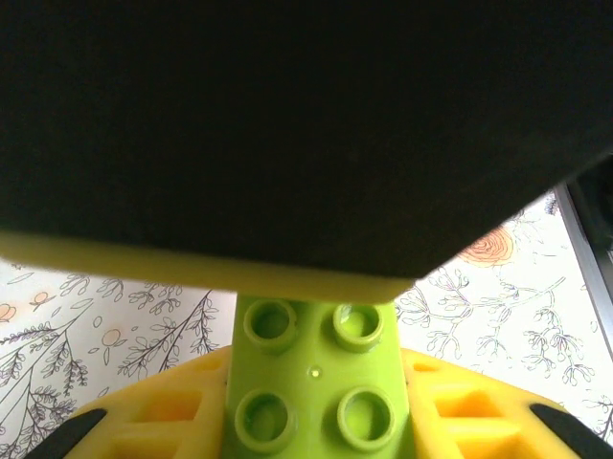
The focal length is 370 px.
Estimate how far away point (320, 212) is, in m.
0.027
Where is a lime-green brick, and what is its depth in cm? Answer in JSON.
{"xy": [311, 406], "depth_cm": 6.6}
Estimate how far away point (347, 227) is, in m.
0.028
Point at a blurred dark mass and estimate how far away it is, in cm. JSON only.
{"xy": [306, 124], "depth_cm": 2.2}
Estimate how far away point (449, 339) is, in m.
0.181
